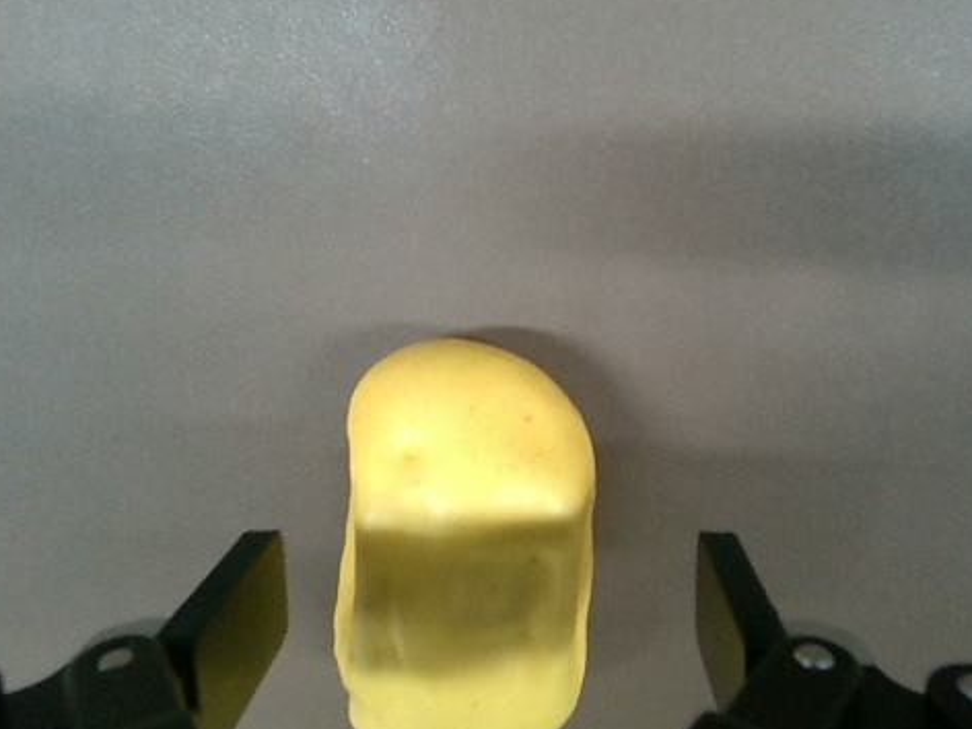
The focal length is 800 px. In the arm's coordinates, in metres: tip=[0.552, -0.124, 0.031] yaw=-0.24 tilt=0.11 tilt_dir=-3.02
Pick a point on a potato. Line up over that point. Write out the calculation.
Potato: pixel (468, 554)
Going straight down, the gripper lands at: (491, 592)
Gap right in the image ≈ -0.002 m
Gap up in the image ≈ 0.015 m
Image right, in the arm's axes = (cos(yaw), sin(yaw)) = (cos(-0.24), sin(-0.24)) = (0.971, -0.238)
Image up, in the arm's axes = (-sin(yaw), cos(yaw)) = (0.238, 0.971)
Move = gap right × image right + gap up × image up = -0.002 × (0.971, -0.238) + 0.015 × (0.238, 0.971) = (0.002, 0.015) m
Goal = tip + move = (0.552, -0.124) + (0.002, 0.015) = (0.554, -0.109) m
Distance to move = √(0.002² + 0.015²) = 0.015 m
Lined up to begin with (within 0.02 m)? 0.015 < 0.02, so yes
